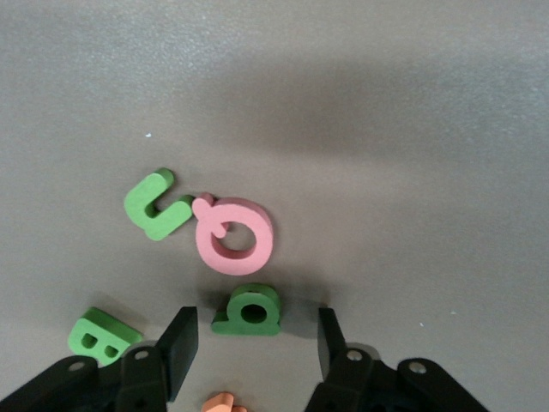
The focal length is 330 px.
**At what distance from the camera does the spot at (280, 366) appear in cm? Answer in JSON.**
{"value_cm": 17.0}

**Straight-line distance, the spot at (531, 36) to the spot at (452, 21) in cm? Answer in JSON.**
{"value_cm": 2.7}

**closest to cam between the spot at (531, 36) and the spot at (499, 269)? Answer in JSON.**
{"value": "spot at (531, 36)"}

